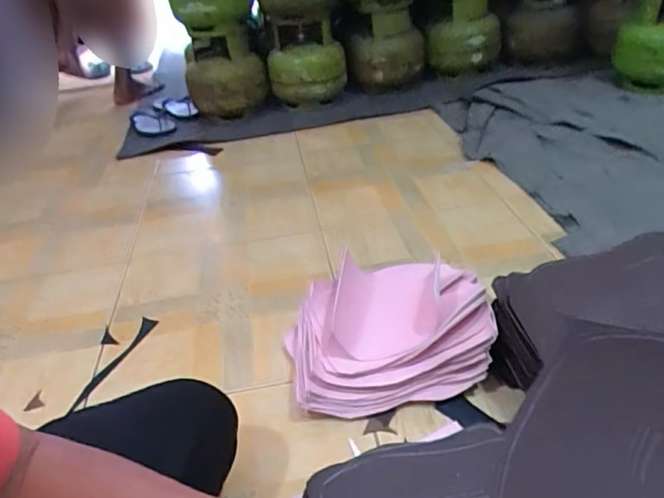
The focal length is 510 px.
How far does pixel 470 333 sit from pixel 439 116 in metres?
0.966

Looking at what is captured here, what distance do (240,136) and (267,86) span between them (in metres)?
0.210

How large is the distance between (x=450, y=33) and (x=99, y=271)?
119.0 cm

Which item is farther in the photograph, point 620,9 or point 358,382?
point 620,9

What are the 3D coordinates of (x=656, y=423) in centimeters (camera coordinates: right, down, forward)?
(16.2, 8.7, 25.5)

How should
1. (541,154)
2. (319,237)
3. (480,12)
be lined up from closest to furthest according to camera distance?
(319,237), (541,154), (480,12)

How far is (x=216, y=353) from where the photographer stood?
2.633 feet

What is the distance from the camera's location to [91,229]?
3.869ft

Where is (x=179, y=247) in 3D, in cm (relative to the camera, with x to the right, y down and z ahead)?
(-34.0, -0.2, 114.2)

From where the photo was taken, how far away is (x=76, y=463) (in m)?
0.319

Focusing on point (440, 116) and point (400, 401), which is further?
point (440, 116)

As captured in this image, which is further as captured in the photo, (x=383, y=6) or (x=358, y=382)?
(x=383, y=6)

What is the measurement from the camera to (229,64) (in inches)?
63.55

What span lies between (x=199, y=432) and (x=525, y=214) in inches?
34.53

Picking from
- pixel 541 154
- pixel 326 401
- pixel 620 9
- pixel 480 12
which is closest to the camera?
pixel 326 401

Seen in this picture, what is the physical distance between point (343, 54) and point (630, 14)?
762 mm

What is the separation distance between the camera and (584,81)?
1.463 m

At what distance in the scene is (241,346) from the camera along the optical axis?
811 millimetres

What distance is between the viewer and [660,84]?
1.363 m

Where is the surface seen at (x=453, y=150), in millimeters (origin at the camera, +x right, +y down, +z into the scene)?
(341, -275, 1429)

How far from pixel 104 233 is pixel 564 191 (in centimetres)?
100.8

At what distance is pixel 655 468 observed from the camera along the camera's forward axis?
252mm

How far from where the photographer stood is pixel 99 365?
0.812 m
